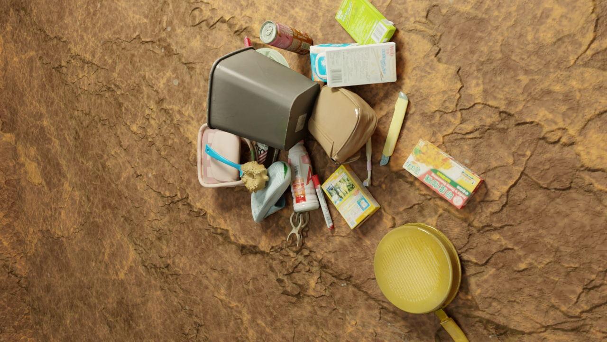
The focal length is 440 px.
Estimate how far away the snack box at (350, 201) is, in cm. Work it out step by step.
Opposite edges: (332, 173), (366, 219)
True size parallel to the image plane ≈ 13.9 cm
Size in pixels = √((366 − 332)² + (219 − 173)²) = 57 px
Depth = focal length × true size / size in pixels = 440 × 13.9 / 57 = 107.3 cm
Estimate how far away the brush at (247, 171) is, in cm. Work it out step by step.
Opposite edges: (207, 144), (260, 190)
True size parallel to the image plane ≈ 19.1 cm
Size in pixels = √((260 − 207)² + (190 − 144)²) = 70 px
Depth = focal length × true size / size in pixels = 440 × 19.1 / 70 = 120.1 cm
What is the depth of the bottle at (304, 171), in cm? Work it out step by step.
Opposite edges: (294, 145), (307, 211)
True size parallel to the image plane ≈ 17.7 cm
Size in pixels = √((307 − 294)² + (211 − 145)²) = 67 px
Depth = focal length × true size / size in pixels = 440 × 17.7 / 67 = 116.2 cm
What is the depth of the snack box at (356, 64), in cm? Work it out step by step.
Opposite edges: (326, 67), (395, 60)
True size parallel to the image plane ≈ 15.9 cm
Size in pixels = √((395 − 326)² + (67 − 60)²) = 69 px
Depth = focal length × true size / size in pixels = 440 × 15.9 / 69 = 101.4 cm
